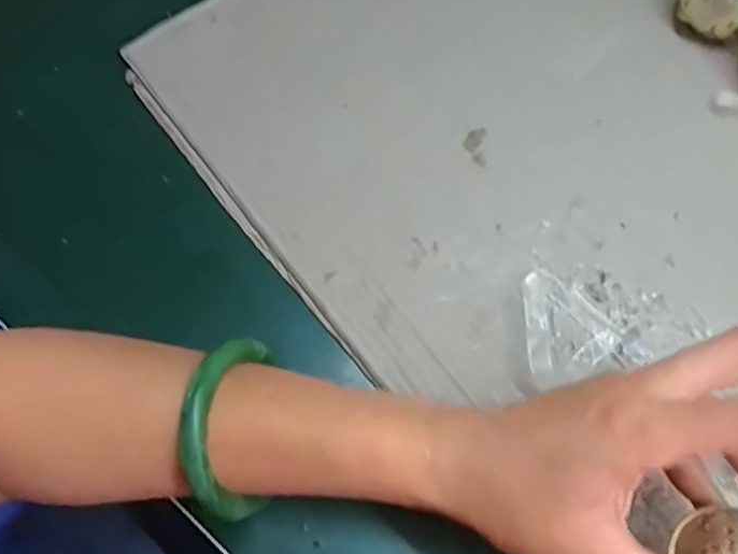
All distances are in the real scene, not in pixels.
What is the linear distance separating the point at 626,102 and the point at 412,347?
20.5 centimetres

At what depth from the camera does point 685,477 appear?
28.7 cm

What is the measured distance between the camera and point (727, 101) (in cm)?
42.0

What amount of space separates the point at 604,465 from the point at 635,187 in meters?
0.215

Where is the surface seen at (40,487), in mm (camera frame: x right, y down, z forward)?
(-146, 95, 314)

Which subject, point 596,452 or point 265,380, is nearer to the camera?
point 596,452

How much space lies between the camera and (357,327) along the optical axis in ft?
1.218

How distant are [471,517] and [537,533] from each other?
0.026 meters

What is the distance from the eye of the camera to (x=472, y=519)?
26.6 centimetres

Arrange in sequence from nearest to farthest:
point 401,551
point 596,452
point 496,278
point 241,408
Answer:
point 596,452 < point 241,408 < point 401,551 < point 496,278

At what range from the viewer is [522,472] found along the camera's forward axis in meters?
0.257

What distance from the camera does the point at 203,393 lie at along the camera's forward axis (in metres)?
0.293

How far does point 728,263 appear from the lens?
39.1 centimetres

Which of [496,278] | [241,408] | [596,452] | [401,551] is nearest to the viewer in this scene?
[596,452]

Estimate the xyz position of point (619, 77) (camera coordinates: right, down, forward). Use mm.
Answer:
(154, -120, 436)

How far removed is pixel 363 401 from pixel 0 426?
0.507 ft

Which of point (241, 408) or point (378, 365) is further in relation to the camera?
point (378, 365)

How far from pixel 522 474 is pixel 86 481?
193 mm

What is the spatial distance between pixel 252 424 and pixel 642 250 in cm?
23.9

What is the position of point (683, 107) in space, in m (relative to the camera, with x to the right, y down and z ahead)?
(0.191, -0.102, 0.427)

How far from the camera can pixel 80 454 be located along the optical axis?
0.310 metres

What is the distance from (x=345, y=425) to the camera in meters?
0.285

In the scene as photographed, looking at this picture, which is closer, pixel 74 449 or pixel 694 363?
pixel 694 363
